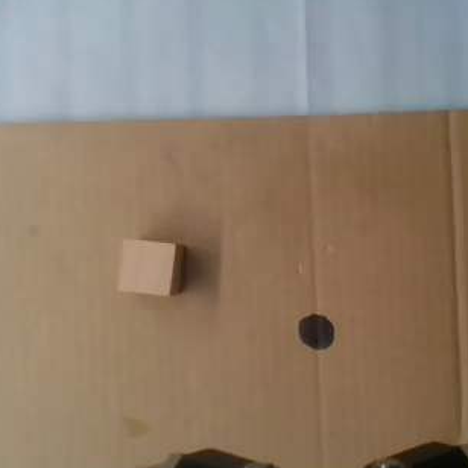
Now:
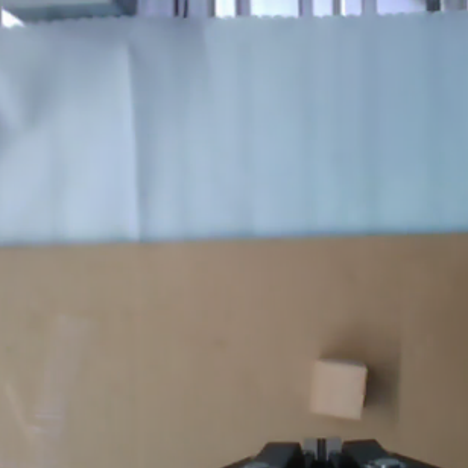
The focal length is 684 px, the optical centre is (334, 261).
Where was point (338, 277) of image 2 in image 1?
[157, 161]
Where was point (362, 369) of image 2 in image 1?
[171, 246]
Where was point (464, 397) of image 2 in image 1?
[285, 279]
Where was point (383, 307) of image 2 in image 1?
[204, 191]
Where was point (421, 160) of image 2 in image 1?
[243, 43]
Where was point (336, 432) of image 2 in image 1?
[156, 317]
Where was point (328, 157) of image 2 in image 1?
[148, 40]
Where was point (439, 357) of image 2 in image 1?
[260, 241]
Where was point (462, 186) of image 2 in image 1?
[284, 70]
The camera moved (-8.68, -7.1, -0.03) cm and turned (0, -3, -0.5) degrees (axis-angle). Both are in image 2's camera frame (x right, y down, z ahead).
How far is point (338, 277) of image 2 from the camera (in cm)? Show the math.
Match in image 1: (157, 161)
Lens distortion: small
Without the rotation = (157, 161) rotated by (0, 3, 0.5) degrees = (196, 161)
Parallax in x = 196 - 338 = -142 px
Pixels from centre = 196 - 334 = -138 px
Depth = (focal length × move right - pixels from centre × move ahead) / parallax = (684 × (-8.68) - (-138) × (-0.03)) / (-142) = (-5937.12 - 4.14) / (-142) = -5941.26 / (-142) = 41.8 cm
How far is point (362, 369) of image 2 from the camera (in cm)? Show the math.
Match in image 1: (171, 246)
Lens distortion: small
Without the rotation = (171, 246) rotated by (0, 3, 0.5) degrees = (209, 245)
Parallax in x = 209 - 362 = -153 px
Pixels from centre = 209 - 334 = -125 px
Depth = (focal length × move right - pixels from centre × move ahead) / parallax = (684 × (-8.68) - (-125) × (-0.03)) / (-153) = (-5937.12 - 3.75) / (-153) = -5940.87 / (-153) = 38.8 cm
